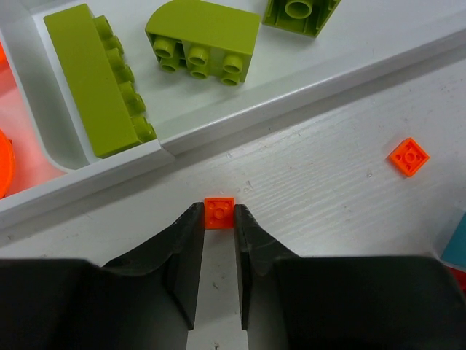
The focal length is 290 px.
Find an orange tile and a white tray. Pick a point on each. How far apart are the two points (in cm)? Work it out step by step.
Orange tile: at (219, 208), depth: about 15.0 cm
White tray: at (369, 39), depth: about 16.0 cm
Offset in the image plane: about 12.6 cm
Depth offset = 16.0 - 15.0 = 1.0 cm
Total distance = sqrt(offset in the image plane^2 + depth offset^2) = sqrt(12.6^2 + 1.0^2) = 12.6 cm
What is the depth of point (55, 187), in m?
0.108
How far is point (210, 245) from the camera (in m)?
0.153
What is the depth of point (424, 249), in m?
0.159
